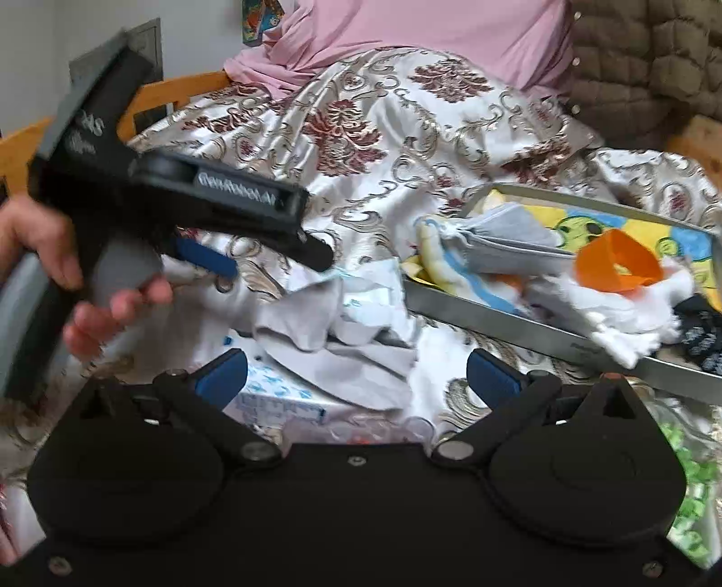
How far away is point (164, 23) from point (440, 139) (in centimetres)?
194.7

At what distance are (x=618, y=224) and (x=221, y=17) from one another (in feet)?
6.138

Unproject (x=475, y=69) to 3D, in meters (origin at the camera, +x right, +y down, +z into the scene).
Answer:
(0.254, -0.474, 0.624)

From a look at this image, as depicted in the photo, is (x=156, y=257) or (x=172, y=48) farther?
(x=172, y=48)

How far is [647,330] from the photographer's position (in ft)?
0.520

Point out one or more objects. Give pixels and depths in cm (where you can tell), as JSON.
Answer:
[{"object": "bedspread", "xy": [405, 148], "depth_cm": 53.7}, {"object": "cup", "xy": [616, 267], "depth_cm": 18.9}, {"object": "tray", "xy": [531, 326]}, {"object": "cloth", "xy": [333, 347], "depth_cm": 19.8}]

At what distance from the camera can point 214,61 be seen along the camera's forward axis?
1.387 m

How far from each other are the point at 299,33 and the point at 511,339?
0.966 m

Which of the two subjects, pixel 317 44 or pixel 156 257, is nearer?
pixel 156 257

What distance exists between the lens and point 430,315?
0.873 feet

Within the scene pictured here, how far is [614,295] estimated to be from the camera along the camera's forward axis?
0.595ft

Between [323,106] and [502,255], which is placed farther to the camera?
[323,106]

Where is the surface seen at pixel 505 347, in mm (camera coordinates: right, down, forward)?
(106, 51, 233)

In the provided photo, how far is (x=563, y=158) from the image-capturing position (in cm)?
51.0

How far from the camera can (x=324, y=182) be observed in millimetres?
474

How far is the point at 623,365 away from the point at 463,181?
0.435 m

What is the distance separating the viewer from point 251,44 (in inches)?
48.37

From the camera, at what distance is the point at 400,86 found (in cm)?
56.7
